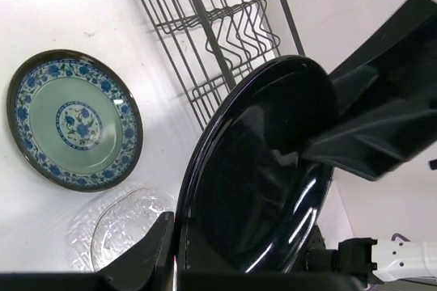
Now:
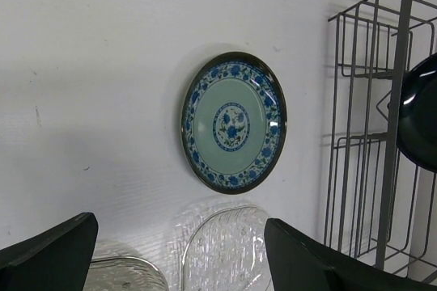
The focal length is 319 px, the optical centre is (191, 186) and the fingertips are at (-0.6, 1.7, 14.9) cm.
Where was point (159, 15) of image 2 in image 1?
out of view
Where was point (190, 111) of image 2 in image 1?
[23, 129]
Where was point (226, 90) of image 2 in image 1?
[54, 93]
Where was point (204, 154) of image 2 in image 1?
[64, 163]
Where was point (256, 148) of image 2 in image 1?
[116, 134]
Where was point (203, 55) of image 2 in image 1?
[9, 69]
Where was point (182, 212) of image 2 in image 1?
[72, 226]
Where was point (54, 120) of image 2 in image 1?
out of view
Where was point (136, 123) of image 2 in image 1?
out of view
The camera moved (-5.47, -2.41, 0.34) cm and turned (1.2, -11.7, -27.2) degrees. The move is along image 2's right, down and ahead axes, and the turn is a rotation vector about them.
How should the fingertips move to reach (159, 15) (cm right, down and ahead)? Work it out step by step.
Same point in image 1: out of view, so can't triangulate
Depth ≈ 28.9 cm
Right of the camera = (x − centre x) × depth / focal length = (159 − 191) × 28.9 / 319 = -2.9 cm
Down from the camera = (y − centre y) × depth / focal length = (15 − 186) × 28.9 / 319 = -15.5 cm
From the fingertips = (right, down, depth) − fingertips = (-2.9, -15.5, 28.9) − (-0.6, 1.7, 14.9) = (-2.3, -17.2, 14.0) cm
Between the fingers? no
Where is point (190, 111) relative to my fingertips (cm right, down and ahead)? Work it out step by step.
Same point in image 1: (23, 129)
Lens distortion: small
With the camera's turn undone = (23, 129) rotated by (-1.2, 11.7, 27.2) degrees = (136, 89)
Disparity in x = 136 − 190 = -54 px
Pixels from centre = 136 − 191 = -55 px
Depth = (focal length × move right − pixels from centre × move ahead) / disparity = (319 × (-5.47) − (-55) × 0.34) / (-54) = (-1744.93 − (-18.7)) / (-54) = -1726.23 / (-54) = 32.0 cm
Right of the camera = (x − centre x) × depth / focal length = (190 − 191) × 32.0 / 319 = -0.1 cm
Down from the camera = (y − centre y) × depth / focal length = (111 − 186) × 32.0 / 319 = -7.5 cm
From the fingertips = (right, down, depth) − fingertips = (-0.1, -7.5, 32.0) − (-0.6, 1.7, 14.9) = (0.5, -9.2, 17.1) cm
Between the fingers? no
